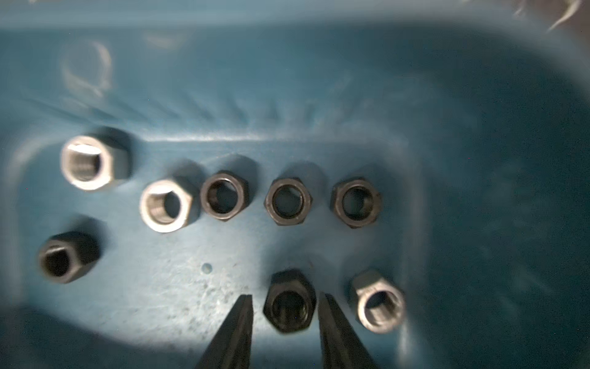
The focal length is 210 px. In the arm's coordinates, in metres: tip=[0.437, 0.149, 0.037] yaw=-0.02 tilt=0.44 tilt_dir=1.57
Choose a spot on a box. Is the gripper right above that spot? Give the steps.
Box: at (479, 144)
Where the gripper would land: (287, 294)
Error right in the image ≈ 0.062 m
Error up in the image ≈ 0.064 m
Image right, in the arm's axes = (cos(yaw), sin(yaw)) = (cos(-0.02), sin(-0.02)) = (1.000, -0.020)
Image up, in the arm's axes = (-sin(yaw), cos(yaw)) = (0.020, 1.000)
Move = error right × image right + error up × image up = 0.062 × (1.000, -0.020) + 0.064 × (0.020, 1.000) = (0.063, 0.063) m
Target = tip + move = (0.437, 0.149) + (0.063, 0.063) = (0.500, 0.212) m
Length of the move = √(0.063² + 0.063²) = 0.089 m
Lined up (within 0.02 m)? 0.089 ≥ 0.02, so no
